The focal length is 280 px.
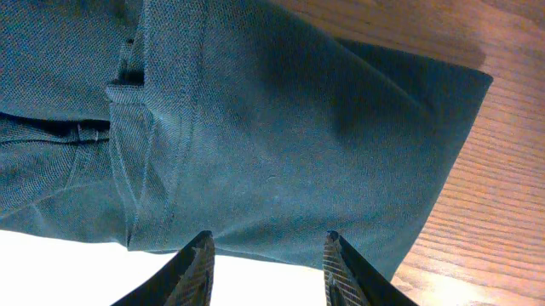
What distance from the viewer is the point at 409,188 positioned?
6.35 inches

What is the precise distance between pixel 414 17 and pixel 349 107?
0.066m

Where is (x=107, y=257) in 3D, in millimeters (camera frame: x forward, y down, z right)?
(202, 78, -119)

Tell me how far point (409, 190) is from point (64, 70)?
0.629ft

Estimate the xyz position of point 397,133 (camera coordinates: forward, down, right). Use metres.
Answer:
(0.148, -0.010, 0.069)

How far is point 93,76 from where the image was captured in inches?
5.20

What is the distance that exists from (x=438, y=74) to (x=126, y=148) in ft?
0.564

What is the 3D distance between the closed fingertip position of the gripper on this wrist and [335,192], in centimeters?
7.5

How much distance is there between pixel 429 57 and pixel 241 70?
11.3 cm

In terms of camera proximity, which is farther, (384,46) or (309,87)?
(384,46)

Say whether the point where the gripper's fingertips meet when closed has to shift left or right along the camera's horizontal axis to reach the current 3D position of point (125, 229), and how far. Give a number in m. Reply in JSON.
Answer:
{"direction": "left", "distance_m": 0.093}

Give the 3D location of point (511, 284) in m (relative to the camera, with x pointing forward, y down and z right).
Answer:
(0.223, 0.108, 0.197)

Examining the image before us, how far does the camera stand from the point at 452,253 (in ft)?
0.690

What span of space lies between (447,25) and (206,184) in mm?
161

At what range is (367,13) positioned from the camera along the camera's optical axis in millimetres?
150

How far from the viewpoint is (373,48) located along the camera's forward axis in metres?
0.145

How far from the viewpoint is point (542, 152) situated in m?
0.182

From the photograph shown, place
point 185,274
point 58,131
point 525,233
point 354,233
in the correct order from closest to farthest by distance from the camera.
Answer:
1. point 185,274
2. point 58,131
3. point 354,233
4. point 525,233

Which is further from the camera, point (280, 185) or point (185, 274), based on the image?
point (280, 185)

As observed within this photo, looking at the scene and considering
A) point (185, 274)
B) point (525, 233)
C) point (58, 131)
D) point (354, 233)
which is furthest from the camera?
point (525, 233)

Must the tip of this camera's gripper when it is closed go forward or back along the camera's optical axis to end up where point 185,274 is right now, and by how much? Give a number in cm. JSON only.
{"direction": "back", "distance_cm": 3.0}

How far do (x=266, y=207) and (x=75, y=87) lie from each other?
11.7 cm

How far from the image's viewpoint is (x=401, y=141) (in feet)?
0.493

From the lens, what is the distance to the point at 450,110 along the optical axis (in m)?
0.154

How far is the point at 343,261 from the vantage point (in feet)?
0.236

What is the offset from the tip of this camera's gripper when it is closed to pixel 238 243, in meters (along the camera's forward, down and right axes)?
(0.088, 0.026, -0.021)

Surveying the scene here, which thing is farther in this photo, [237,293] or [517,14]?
[237,293]
